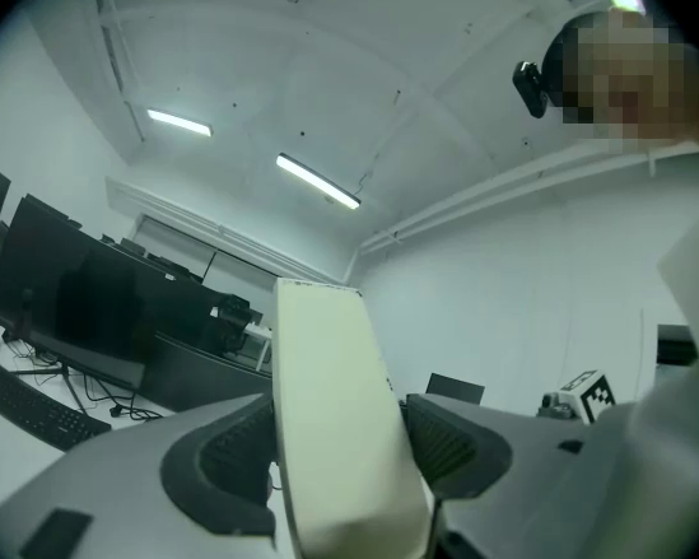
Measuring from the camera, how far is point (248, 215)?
3390 millimetres

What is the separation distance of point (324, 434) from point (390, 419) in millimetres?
31

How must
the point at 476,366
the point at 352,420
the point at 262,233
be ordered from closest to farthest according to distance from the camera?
the point at 352,420 < the point at 476,366 < the point at 262,233

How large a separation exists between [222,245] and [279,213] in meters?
1.294

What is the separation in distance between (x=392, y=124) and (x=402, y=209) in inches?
53.22

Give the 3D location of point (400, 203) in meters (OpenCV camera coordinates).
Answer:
(0.806, -1.219, 2.942)

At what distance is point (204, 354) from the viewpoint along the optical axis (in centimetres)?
52.6

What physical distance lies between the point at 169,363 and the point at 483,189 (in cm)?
244.0

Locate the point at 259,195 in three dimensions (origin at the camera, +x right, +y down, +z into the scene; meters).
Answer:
(-1.771, -1.710, 3.487)

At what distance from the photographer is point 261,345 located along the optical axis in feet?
11.318

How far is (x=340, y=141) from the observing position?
235.2cm

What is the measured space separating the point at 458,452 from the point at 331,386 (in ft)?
0.183

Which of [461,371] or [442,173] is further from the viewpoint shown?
[442,173]

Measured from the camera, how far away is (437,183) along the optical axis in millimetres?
2386

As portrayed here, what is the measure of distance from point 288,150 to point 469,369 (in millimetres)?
3642

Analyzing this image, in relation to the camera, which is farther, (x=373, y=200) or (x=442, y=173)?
(x=373, y=200)

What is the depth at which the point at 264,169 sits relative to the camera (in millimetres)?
3148

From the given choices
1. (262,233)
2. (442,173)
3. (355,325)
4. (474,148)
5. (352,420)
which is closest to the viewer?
(352,420)

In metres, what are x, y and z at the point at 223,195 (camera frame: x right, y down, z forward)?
(-2.418, -1.697, 3.209)

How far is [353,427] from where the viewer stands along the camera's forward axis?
6.5 cm

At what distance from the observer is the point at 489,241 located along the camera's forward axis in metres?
1.779

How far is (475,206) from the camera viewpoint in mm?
1779

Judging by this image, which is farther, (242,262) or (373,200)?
(242,262)
